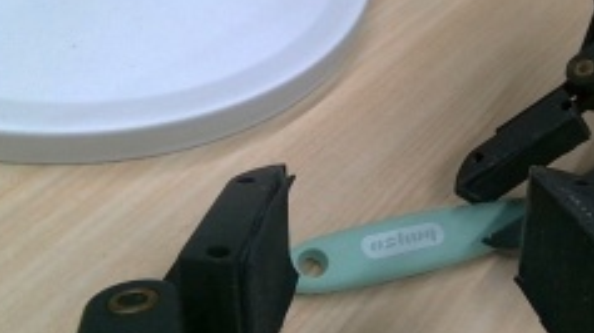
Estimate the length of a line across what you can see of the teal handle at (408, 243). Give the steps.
True span ≈ 1.6 cm
Endpoints: (402, 216), (416, 274)
Span in pixels = √((416 − 402)² + (274 − 216)²) = 60 px
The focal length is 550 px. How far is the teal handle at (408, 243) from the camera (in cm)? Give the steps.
Distance = focal length × true span ÷ span in pixels = 550 × 1.6 ÷ 60 = 14.7 cm
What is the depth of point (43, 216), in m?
0.138
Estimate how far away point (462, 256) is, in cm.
15.4
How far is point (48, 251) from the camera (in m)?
0.133
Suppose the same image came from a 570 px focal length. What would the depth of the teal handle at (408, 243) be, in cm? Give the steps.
Distance = focal length × true span ÷ span in pixels = 570 × 1.6 ÷ 60 = 15.2 cm
